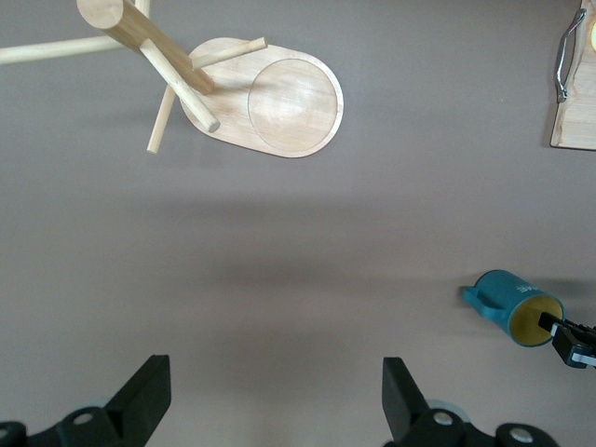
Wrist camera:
camera-nearest of point [533, 434] and point [536, 337]: Point [533, 434]
camera range to point [276, 431]: 0.606 m
less depth (point [380, 248] vs point [349, 19]): Point [349, 19]
point [331, 195] z-depth: 0.520 m
